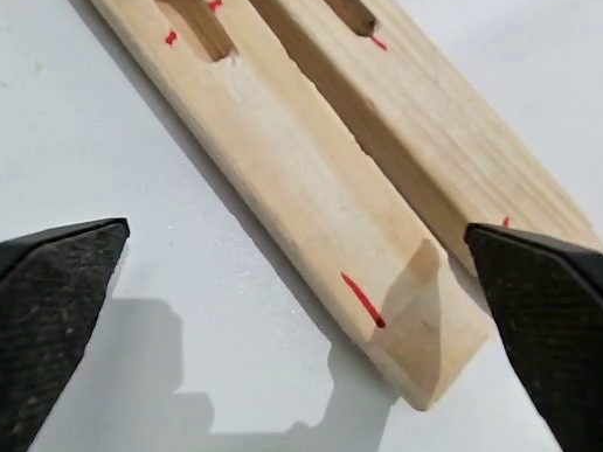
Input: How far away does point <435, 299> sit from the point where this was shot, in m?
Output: approximately 0.113 metres
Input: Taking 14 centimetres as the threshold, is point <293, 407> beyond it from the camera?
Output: no
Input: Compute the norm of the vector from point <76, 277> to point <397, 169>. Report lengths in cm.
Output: approximately 10.6 centimetres
